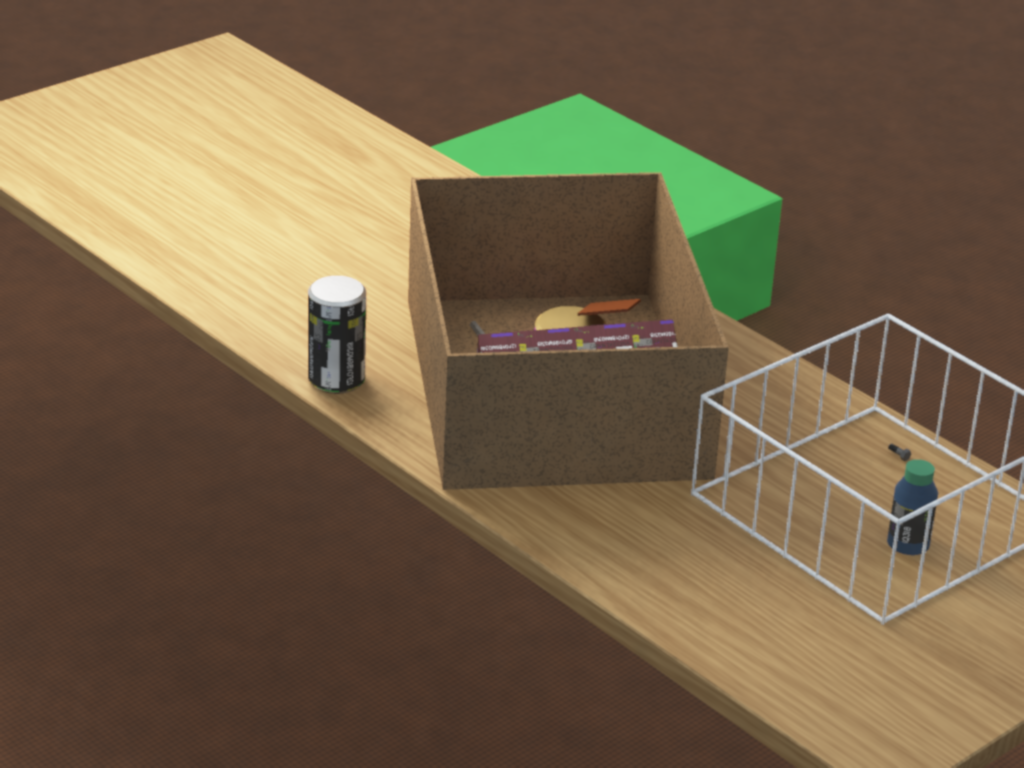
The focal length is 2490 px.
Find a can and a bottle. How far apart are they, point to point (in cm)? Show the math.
Can: pixel (337, 334), depth ≈ 279.5 cm
Bottle: pixel (911, 500), depth ≈ 259.0 cm
Gap in the image plane ≈ 63.7 cm
Depth gap = 279.5 − 259.0 = 20.5 cm
Total distance = √(gap in the image plane² + depth gap²) = √(63.7² + 20.5²) = 66.9 cm
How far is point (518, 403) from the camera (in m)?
2.64
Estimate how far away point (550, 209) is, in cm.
297.5
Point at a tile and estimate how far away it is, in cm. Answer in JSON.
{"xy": [609, 307], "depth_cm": 292.1}
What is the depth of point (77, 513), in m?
4.01
